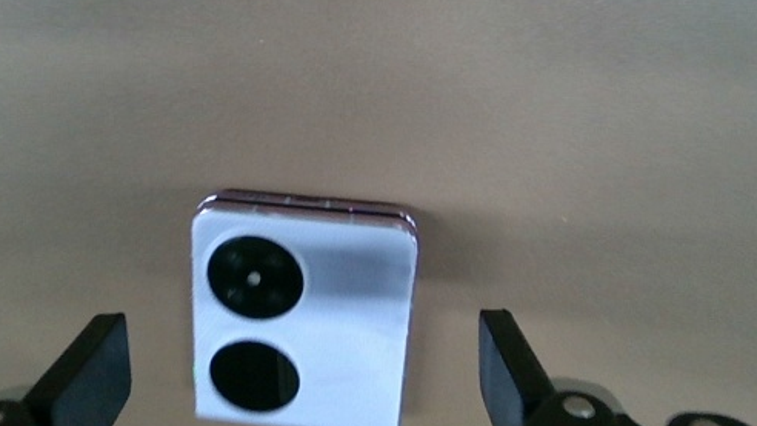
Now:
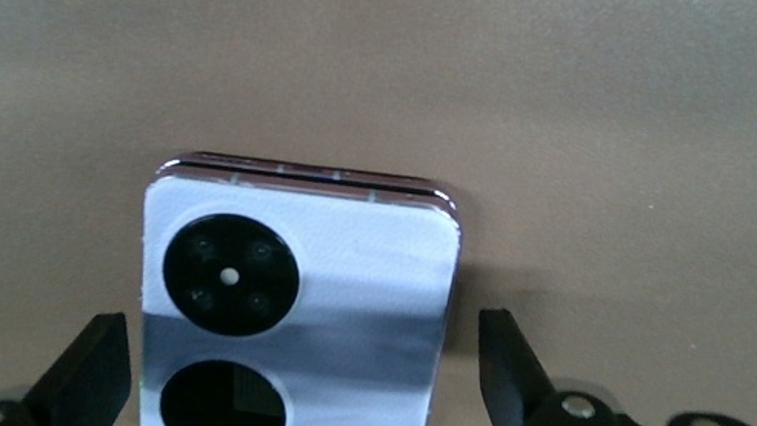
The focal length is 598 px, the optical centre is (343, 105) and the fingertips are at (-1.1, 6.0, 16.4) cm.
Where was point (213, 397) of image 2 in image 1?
[246, 365]
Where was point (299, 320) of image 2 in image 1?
[305, 309]
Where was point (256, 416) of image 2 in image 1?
[278, 377]
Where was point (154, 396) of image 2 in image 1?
[204, 365]
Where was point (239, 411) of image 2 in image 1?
[266, 374]
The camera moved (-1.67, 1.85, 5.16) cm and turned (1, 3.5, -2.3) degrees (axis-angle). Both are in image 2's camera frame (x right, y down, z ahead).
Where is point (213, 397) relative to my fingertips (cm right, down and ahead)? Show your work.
Match in image 1: (246, 365)
Lens distortion: small
Without the rotation = (246, 365) rotated by (-1, -3.5, 2.3) degrees = (196, 376)
Disparity in y = 376 - 397 = -21 px
Pixels from centre = 376 - 105 = 271 px
Depth = (focal length · move down - pixels from centre · move ahead) / disparity = (598 · 1.85 - 271 · 5.16) / (-21) = (1106.3 - 1398.36) / (-21) = -292.06 / (-21) = 13.9 cm
Right of the camera = (x - centre x) · depth / focal length = (213 - 343) · 13.9 / 598 = -3.0 cm
Down from the camera = (y - centre y) · depth / focal length = (397 - 105) · 13.9 / 598 = 6.8 cm
From the fingertips = (right, down, depth) - fingertips = (-3.0, 6.8, 13.9) - (-1.1, 6.0, 16.4) = (-1.9, 0.8, -2.5) cm
Between the fingers? maybe
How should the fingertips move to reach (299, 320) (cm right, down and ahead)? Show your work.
Match in image 1: (305, 309)
Lens distortion: small
Without the rotation = (305, 309) rotated by (-1, -3.5, 2.3) degrees = (259, 320)
Disparity in x = 259 - 299 = -40 px
Pixels from centre = 259 - 343 = -84 px
Depth = (focal length · move right - pixels from centre · move ahead) / disparity = (598 · (-1.67) - (-84) · 5.16) / (-40) = (-998.66 - (-433.44)) / (-40) = -565.22 / (-40) = 14.1 cm
Right of the camera = (x - centre x) · depth / focal length = (299 - 343) · 14.1 / 598 = -1.0 cm
Down from the camera = (y - centre y) · depth / focal length = (320 - 105) · 14.1 / 598 = 5.1 cm
From the fingertips = (right, down, depth) - fingertips = (-1.0, 5.1, 14.1) - (-1.1, 6.0, 16.4) = (0.1, -0.9, -2.3) cm
Between the fingers? maybe
